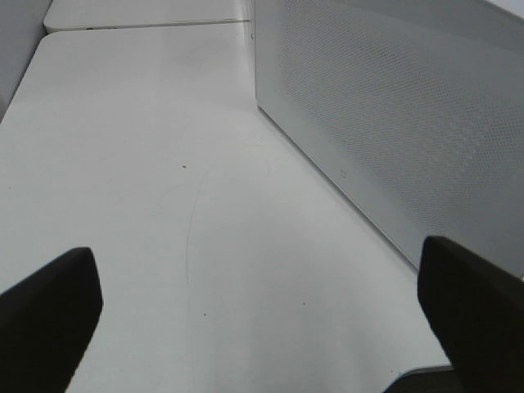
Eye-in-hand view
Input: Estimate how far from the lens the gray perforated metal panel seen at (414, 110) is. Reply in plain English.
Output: About 306 mm from the camera.
